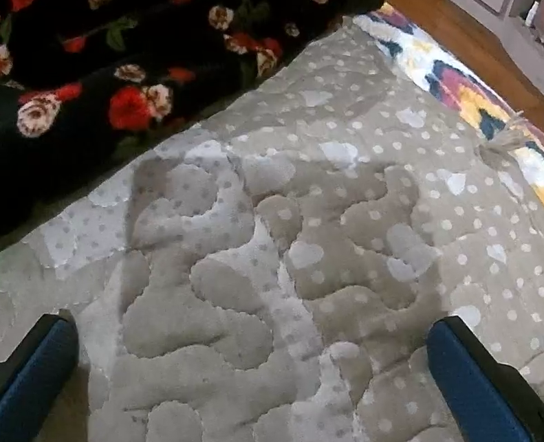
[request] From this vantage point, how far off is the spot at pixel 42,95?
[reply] Approx. 11.1cm
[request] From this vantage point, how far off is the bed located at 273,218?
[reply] Approx. 12.2cm
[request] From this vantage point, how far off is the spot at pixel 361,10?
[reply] Approx. 20.3cm
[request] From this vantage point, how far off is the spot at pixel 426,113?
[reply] Approx. 15.6cm
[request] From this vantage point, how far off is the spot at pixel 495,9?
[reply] Approx. 118.4cm
